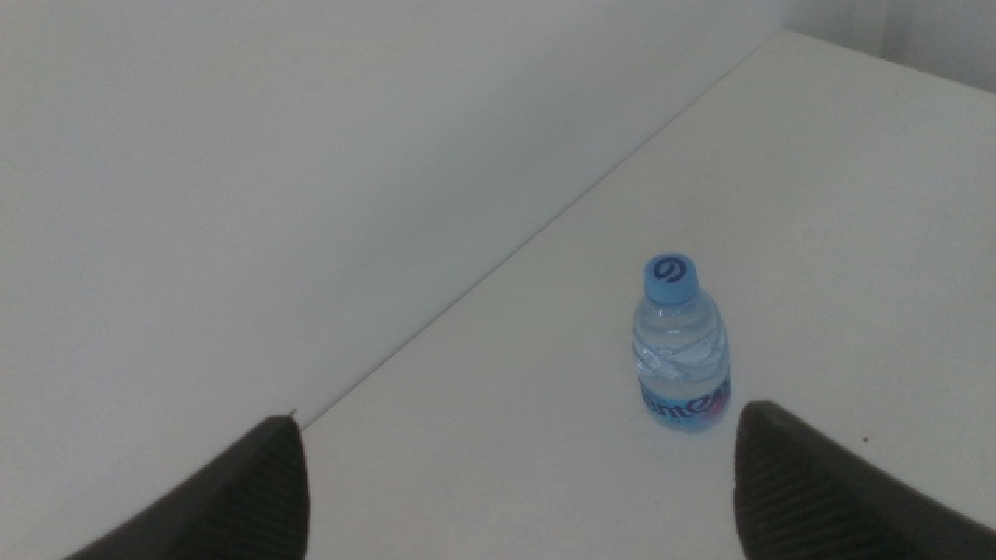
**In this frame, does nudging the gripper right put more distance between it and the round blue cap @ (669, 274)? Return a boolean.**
false

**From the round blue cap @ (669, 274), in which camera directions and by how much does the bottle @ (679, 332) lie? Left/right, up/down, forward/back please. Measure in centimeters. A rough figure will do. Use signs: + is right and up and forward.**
[1, -4, 1]

